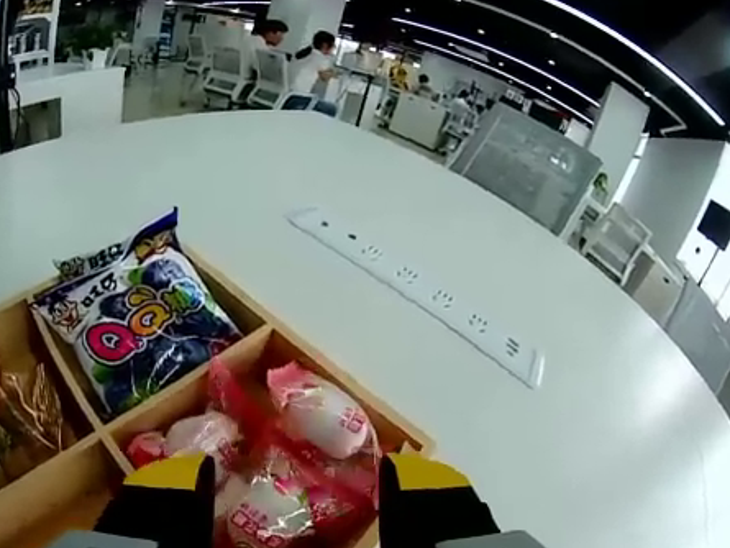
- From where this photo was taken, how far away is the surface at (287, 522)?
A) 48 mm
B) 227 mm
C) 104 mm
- C
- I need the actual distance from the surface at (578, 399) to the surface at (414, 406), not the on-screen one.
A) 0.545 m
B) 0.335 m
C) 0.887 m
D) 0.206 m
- D
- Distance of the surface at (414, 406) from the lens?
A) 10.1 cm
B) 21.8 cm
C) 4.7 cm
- B
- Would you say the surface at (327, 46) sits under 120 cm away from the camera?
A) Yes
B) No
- B
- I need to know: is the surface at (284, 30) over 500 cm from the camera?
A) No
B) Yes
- A
